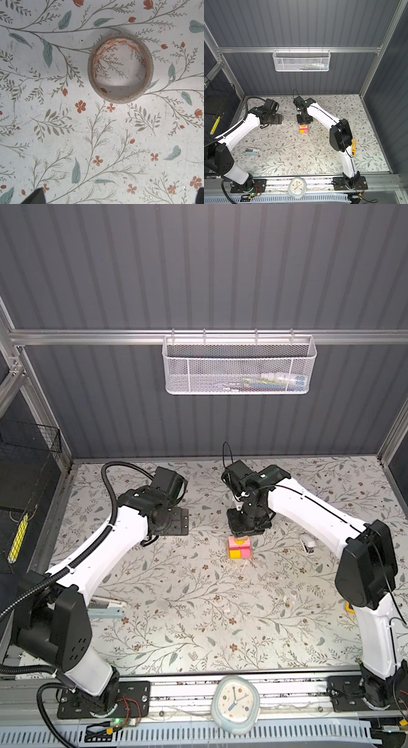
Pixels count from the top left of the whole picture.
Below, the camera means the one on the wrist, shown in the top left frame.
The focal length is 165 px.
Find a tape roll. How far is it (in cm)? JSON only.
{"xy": [120, 69], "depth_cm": 24.7}
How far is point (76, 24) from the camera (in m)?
0.25
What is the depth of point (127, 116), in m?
0.24
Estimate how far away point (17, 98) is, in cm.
25.0
